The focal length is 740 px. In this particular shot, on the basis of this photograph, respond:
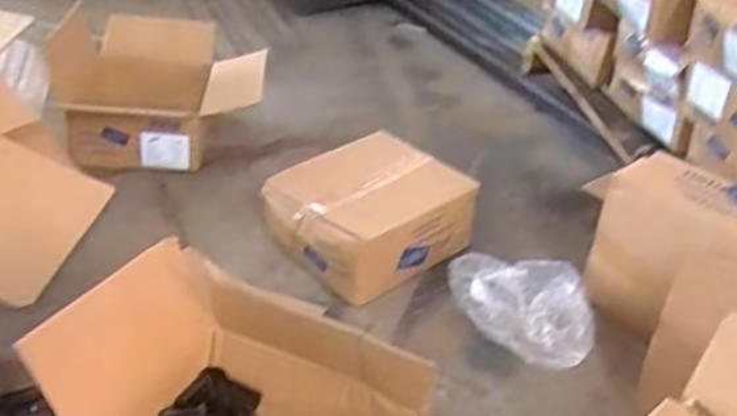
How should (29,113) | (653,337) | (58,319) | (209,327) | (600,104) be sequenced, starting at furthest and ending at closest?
1. (600,104)
2. (29,113)
3. (653,337)
4. (209,327)
5. (58,319)

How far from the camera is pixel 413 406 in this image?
0.890 meters

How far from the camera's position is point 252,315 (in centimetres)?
93.2

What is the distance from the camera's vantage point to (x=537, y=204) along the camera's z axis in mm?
1721

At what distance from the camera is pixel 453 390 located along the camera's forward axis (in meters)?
1.152

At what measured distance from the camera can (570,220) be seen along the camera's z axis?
1663mm

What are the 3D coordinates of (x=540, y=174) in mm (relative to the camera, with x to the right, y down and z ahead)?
(424, -83, 1816)

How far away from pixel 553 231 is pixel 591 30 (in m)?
0.571

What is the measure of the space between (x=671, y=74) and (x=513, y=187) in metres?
0.430

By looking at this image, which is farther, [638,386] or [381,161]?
[381,161]

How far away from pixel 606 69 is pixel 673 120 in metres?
0.247

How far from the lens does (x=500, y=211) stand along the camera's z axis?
1713 millimetres

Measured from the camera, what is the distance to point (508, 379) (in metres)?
1.179

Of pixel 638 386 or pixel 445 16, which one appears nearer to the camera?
pixel 638 386

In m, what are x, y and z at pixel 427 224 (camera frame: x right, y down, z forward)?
(0.105, 0.030, 1.321)

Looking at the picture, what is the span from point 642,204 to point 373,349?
1.960 feet

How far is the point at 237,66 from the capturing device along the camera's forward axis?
1.711m

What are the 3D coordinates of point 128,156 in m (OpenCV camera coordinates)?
(-0.519, -0.112, 1.592)

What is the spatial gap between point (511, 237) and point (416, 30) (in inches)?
47.58

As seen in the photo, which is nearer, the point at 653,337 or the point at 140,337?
the point at 140,337

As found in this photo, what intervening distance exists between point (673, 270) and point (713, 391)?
21.8 centimetres

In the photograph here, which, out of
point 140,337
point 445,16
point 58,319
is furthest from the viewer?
point 445,16

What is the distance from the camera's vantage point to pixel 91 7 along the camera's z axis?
7.888ft
